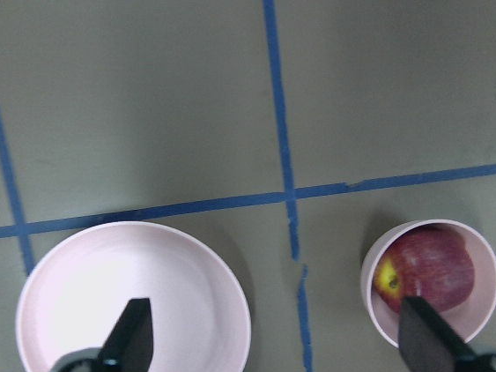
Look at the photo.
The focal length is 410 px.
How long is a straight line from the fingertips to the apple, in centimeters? 23.0 cm
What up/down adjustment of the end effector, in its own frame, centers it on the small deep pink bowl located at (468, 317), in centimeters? 10.3 cm down
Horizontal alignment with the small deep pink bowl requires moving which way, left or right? right
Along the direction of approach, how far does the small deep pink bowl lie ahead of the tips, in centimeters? 20.4 cm
